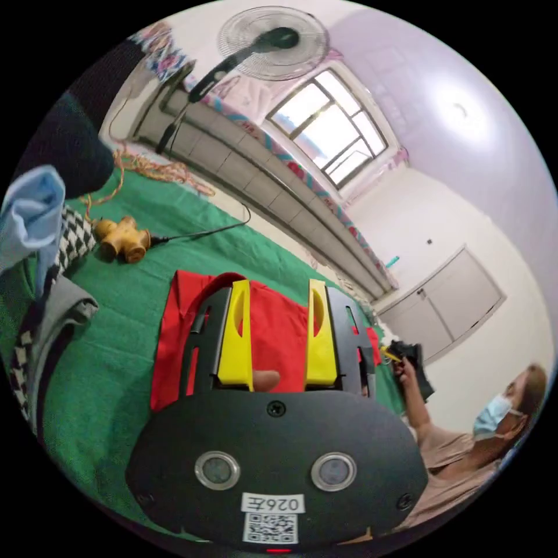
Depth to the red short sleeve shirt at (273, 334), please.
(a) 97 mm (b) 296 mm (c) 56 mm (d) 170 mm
b
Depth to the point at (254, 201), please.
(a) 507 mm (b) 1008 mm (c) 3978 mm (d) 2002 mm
b
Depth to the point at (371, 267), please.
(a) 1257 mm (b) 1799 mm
b
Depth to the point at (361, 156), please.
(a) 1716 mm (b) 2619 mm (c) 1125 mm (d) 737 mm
b
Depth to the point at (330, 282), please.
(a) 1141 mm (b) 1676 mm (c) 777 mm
c
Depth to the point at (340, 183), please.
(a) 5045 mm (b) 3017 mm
b
